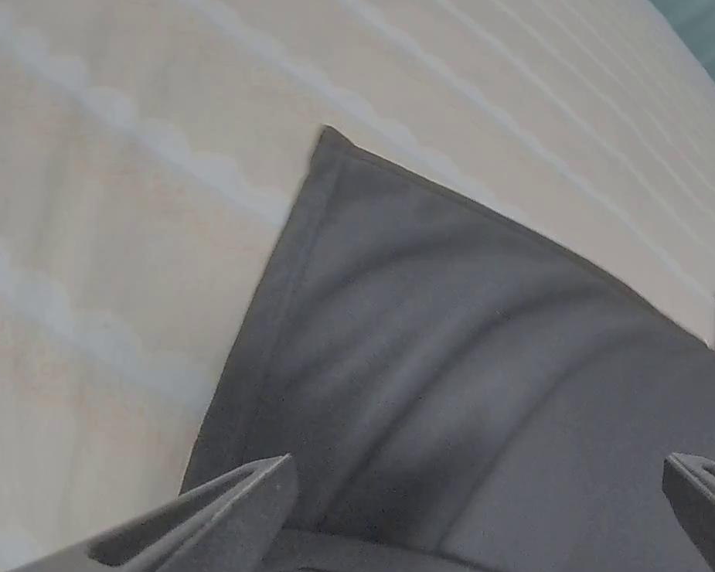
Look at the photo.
How far is the spot at pixel column 327, row 396 from me, looking through this camera? A rough figure will do.
0.15 m
Distance between the spot at pixel column 508, row 151 and the spot at pixel column 514, row 194 please
A rough figure will do.
0.03 m
Give me the depth of the spot at pixel column 514, row 194. A rough figure will do.
0.23 m
Find the real distance, not the image one, between the spot at pixel column 335, row 83 and the spot at pixel column 677, row 199. A rough figure will do.
0.39 m
